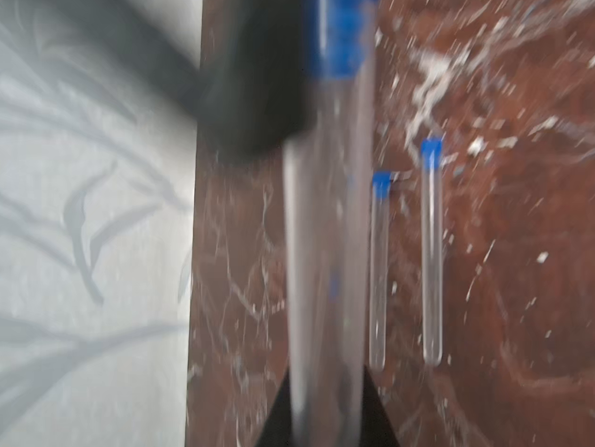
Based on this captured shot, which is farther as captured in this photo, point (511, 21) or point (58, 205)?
point (58, 205)

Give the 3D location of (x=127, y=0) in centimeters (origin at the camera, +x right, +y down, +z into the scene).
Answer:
(-2.8, -3.4, 5.3)

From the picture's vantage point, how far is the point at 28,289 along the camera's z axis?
0.495m

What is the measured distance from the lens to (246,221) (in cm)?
45.5

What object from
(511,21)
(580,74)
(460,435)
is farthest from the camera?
(460,435)

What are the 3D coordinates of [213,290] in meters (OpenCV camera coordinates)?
(-0.128, 0.096, 0.523)

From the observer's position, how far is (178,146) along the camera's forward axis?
0.613 metres

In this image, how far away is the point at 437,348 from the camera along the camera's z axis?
0.241 m

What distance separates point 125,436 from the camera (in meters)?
0.579

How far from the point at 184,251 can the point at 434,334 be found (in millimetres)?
492

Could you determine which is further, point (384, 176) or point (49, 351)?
point (49, 351)

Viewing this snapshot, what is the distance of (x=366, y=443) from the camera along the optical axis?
65 millimetres

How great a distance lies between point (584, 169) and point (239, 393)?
0.455 metres

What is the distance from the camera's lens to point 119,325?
22.30 inches

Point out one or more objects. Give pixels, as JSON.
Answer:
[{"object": "clear test tube", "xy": [327, 261]}]

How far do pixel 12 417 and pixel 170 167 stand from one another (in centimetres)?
39.4

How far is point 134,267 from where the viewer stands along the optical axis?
22.68 inches

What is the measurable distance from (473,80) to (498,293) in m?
0.146
